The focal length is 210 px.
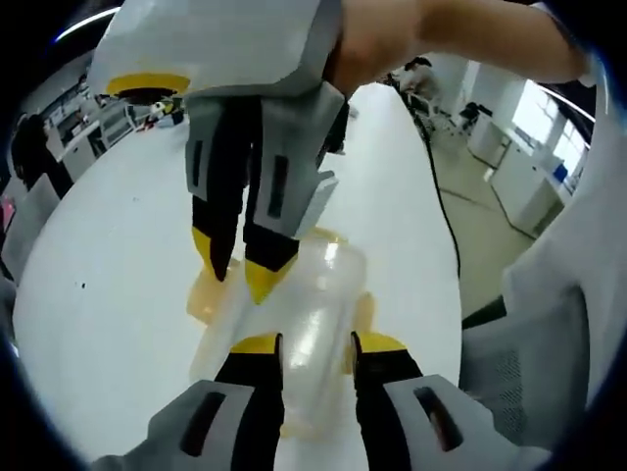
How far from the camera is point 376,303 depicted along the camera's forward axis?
0.232 meters

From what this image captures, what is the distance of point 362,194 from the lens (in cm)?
35.1

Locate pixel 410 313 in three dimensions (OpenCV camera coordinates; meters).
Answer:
(0.113, 0.094, 0.226)

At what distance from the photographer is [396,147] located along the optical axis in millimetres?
490

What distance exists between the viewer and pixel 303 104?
0.208 ft

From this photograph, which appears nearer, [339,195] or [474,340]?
[474,340]

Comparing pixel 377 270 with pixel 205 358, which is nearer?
pixel 205 358

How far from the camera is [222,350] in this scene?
7.10 inches

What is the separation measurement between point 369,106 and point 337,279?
784 mm

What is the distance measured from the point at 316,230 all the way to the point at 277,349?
0.216m

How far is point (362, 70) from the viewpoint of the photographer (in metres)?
0.062

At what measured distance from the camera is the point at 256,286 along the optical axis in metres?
0.115

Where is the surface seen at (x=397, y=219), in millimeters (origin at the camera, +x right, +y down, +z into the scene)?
(128, -28, 322)

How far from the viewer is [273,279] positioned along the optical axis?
0.110 m

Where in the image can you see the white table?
[108, 255]

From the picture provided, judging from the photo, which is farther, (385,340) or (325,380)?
(325,380)

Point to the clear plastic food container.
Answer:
(309,324)

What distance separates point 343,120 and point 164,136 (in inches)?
27.87

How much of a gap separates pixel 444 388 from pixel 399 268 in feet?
0.753
